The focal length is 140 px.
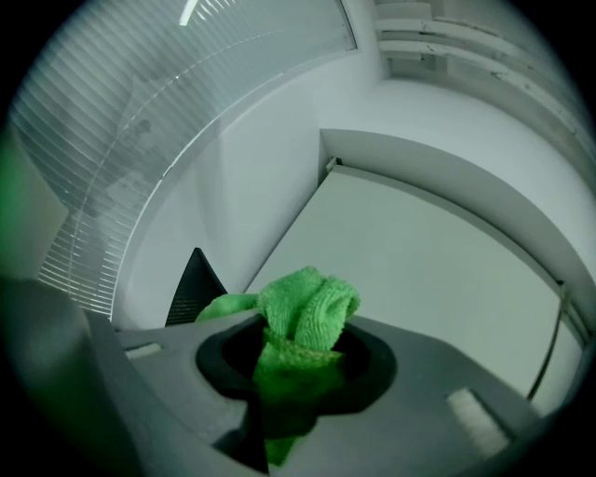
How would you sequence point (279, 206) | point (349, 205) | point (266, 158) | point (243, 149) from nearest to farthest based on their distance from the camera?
point (243, 149), point (266, 158), point (349, 205), point (279, 206)

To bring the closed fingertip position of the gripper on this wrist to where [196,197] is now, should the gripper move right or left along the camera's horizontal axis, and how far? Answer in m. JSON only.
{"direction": "left", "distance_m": 0.264}

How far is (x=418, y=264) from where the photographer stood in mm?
340

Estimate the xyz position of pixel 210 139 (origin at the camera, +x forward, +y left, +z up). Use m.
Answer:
(0.278, 0.222, 0.247)

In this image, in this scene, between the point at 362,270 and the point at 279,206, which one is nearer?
the point at 362,270

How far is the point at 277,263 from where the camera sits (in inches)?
20.65

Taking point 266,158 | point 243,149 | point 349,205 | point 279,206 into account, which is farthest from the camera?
point 279,206

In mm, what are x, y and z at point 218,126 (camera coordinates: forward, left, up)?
(276, 207, 285)

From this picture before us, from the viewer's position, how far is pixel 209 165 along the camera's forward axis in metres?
0.306

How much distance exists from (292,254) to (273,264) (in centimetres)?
8.7

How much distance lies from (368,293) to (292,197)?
0.470 m

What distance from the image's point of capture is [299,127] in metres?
0.444

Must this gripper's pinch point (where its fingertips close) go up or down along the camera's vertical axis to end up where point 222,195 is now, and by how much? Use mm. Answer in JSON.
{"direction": "up", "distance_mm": 176}

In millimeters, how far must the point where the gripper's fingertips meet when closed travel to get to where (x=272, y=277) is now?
425

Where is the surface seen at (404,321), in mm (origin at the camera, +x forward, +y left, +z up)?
(298, -290, -232)

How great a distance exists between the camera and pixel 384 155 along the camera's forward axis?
0.441 metres

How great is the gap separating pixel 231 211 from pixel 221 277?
264 mm

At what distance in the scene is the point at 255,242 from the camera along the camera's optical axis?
0.558m

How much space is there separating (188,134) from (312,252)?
1.654ft

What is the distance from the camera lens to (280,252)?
1.760 feet

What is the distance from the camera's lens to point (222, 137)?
0.963ft

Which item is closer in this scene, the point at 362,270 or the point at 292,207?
the point at 362,270

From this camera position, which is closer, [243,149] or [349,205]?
[243,149]

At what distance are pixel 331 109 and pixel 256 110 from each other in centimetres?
40.1

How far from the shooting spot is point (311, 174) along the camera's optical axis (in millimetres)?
621

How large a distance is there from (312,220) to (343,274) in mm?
233

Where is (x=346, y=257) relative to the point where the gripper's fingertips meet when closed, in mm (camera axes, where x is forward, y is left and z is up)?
(328, -160, -12)
